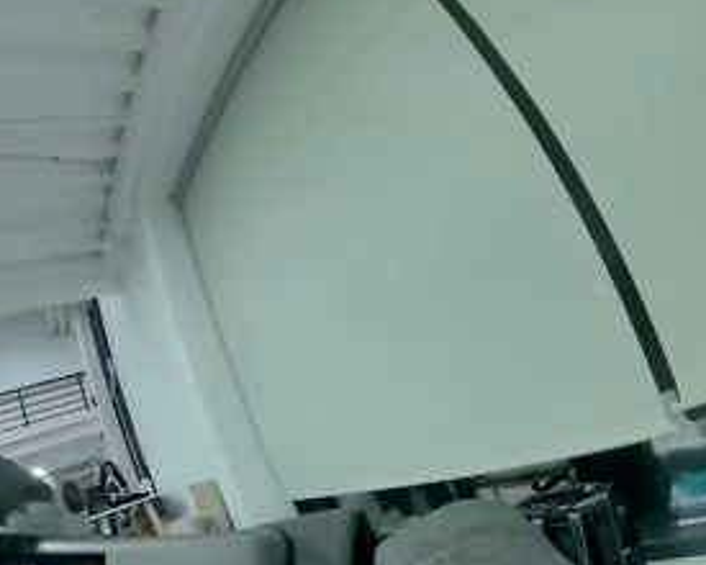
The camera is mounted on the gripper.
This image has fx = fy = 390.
farther from lens, point 663,106 or point 121,165:
point 121,165
point 342,476 observed depth:
133.9 centimetres
point 501,232 distance to camera:
83.4 centimetres
point 483,21 depth estimate:
82.5 centimetres
distance camera to point 196,561:
11.7 centimetres
true distance point 483,21 to point 663,106:
44.8 centimetres
point 34,443 range from camera:
560.3 centimetres
point 501,232 distance from point 34,443:
824.4 centimetres
